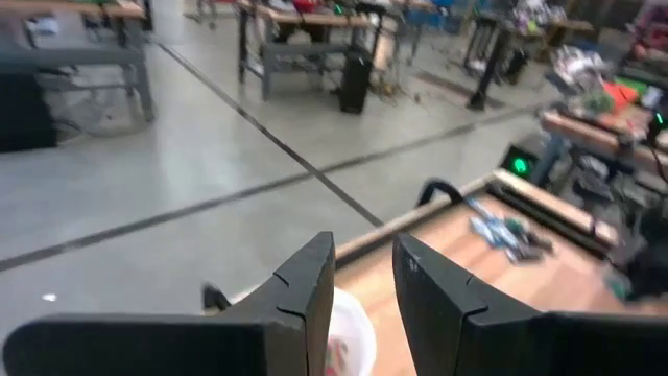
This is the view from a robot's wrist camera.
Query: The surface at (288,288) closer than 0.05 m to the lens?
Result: no
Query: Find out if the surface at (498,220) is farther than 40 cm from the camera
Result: yes
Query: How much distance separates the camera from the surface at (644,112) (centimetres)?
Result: 190.5 cm
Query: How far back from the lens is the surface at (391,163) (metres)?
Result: 2.887 m
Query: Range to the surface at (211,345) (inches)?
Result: 1.4 in
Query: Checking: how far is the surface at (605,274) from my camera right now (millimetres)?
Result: 715 mm
